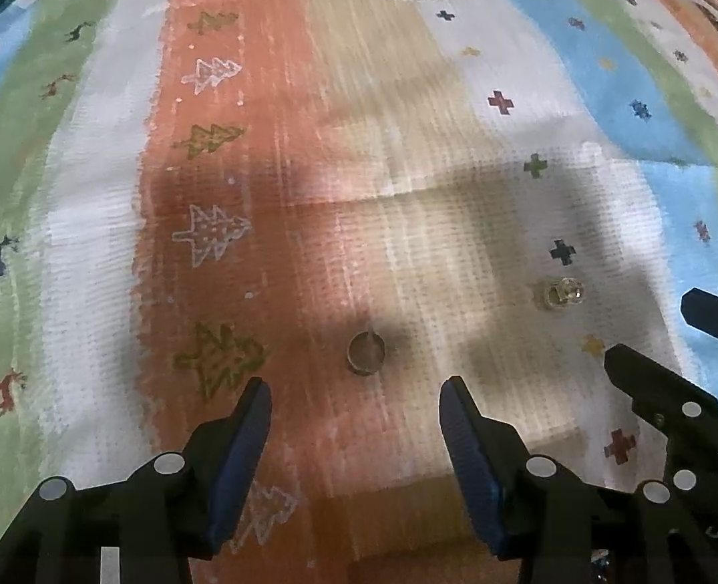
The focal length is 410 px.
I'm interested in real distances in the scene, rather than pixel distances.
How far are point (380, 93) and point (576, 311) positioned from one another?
0.583ft

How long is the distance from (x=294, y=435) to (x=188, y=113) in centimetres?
20.1

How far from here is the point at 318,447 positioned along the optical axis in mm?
170

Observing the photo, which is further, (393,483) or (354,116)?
(354,116)

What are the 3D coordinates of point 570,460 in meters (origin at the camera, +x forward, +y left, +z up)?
(0.177, -0.108, -0.086)

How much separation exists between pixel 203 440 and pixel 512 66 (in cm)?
31.0

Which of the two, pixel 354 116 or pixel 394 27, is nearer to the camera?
pixel 354 116

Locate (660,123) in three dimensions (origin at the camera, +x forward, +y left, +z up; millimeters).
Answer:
(258, -258, 142)

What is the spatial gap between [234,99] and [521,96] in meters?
0.196

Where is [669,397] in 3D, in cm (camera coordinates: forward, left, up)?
(10.3, -10.2, -3.5)

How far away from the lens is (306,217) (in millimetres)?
210

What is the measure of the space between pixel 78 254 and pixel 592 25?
48.4 cm

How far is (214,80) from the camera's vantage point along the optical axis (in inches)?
9.40

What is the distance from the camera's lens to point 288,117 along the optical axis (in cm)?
23.1

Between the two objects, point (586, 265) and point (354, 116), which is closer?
point (586, 265)

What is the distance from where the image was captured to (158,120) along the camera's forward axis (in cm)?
22.4

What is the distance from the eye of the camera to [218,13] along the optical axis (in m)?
0.265

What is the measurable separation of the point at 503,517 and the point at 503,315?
145 millimetres

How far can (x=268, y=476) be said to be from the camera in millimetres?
161

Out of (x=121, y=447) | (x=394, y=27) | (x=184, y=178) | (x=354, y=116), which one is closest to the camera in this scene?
(x=121, y=447)

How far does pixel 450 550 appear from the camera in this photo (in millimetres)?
157

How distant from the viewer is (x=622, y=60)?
287 millimetres

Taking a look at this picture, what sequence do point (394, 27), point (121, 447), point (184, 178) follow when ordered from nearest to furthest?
point (121, 447) → point (184, 178) → point (394, 27)
